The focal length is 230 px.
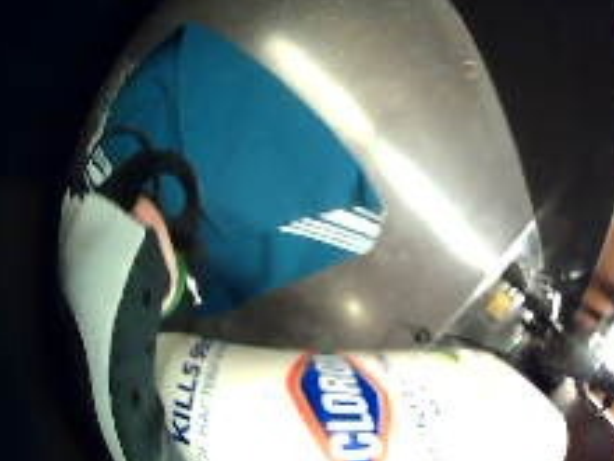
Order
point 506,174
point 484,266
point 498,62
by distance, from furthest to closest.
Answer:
point 484,266 > point 506,174 > point 498,62

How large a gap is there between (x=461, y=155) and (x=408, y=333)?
0.352 m

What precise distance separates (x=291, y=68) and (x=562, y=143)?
1.186ft

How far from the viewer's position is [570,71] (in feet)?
0.264

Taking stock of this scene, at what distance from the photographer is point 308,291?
12.87 inches

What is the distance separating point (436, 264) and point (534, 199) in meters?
0.258

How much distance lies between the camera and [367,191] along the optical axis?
262 mm

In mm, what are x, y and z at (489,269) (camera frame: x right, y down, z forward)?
(363, 81, 353)

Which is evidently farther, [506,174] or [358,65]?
[506,174]

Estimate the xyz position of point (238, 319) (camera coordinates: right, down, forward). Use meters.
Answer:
(-0.116, 0.128, 0.339)

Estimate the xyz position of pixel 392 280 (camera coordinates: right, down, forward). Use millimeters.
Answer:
(129, 79, 334)

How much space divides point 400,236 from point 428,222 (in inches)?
1.89

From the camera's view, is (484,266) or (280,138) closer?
(280,138)

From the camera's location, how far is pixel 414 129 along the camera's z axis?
24.6cm

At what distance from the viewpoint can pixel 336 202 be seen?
0.269 m

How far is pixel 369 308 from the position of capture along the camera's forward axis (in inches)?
13.89

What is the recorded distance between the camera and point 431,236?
1.013ft

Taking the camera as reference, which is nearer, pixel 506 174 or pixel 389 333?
pixel 506 174

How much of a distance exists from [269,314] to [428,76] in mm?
389

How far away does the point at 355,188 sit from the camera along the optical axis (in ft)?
0.857

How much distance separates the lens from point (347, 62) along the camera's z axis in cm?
21.5

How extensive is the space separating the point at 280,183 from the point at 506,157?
1.144 ft

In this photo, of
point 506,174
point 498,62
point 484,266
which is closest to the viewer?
point 498,62
